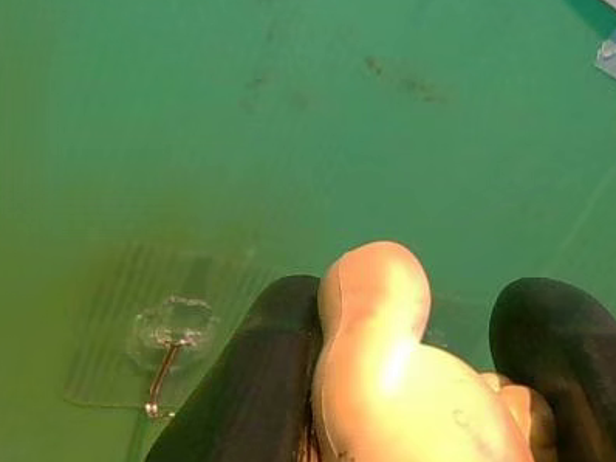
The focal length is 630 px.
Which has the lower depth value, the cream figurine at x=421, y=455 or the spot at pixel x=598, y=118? the cream figurine at x=421, y=455
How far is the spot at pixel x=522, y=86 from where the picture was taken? 192 millimetres
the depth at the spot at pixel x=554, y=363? 72 millimetres
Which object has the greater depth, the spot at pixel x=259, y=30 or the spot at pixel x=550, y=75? the spot at pixel x=550, y=75
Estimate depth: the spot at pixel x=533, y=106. 198 millimetres
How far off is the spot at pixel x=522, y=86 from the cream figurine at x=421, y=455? 159 millimetres
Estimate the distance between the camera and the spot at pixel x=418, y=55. 175 millimetres
